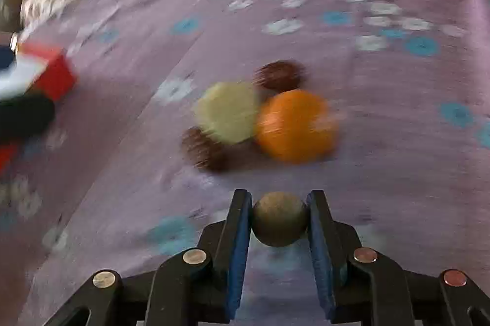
Using the wrist camera's axes, express the position of the pale peeled fruit at pixel x=226, y=112 relative to the small round brown fruit at pixel x=278, y=77 as left/right, up/down and forward/back distances.
A: 2 cm to the right / 2 cm down / 3 cm back B: 2 cm to the right / 2 cm up / 3 cm back C: 2 cm to the left / 2 cm up / 3 cm back D: 2 cm to the left / 2 cm down / 3 cm back
-> D
What displacement of the orange at pixel x=294, y=128, in camera-frame left/right, up/down and forward/back, would make it coincide with the pale peeled fruit at pixel x=226, y=112?
A: 3 cm to the right / 1 cm up / 1 cm forward B: 3 cm to the left / 1 cm up / 1 cm forward
-> B
Given a 2 cm finger opening, is the orange at pixel x=294, y=128 narrow enough?
A: Yes B: No
-> B
